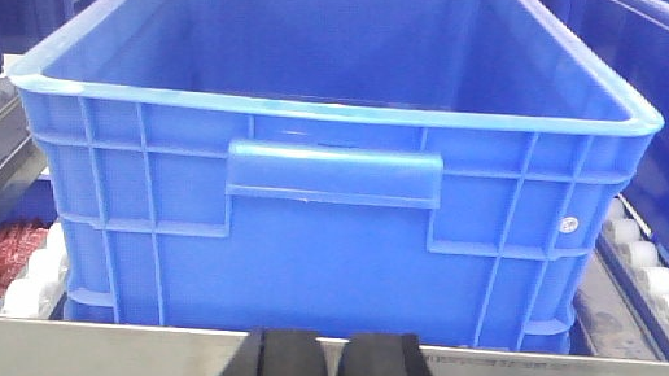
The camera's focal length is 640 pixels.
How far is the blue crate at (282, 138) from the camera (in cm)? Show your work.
Physical size ~ 29.9 cm
Edges: (30, 122), (636, 162)
Size in pixels = sqrt((636 - 30)**2 + (162 - 122)**2) = 607 px
Distance = focal length * physical size / size in pixels = 640 * 29.9 / 607 = 31.5 cm
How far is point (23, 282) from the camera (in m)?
0.44
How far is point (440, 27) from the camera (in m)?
0.67
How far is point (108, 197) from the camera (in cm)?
34.0
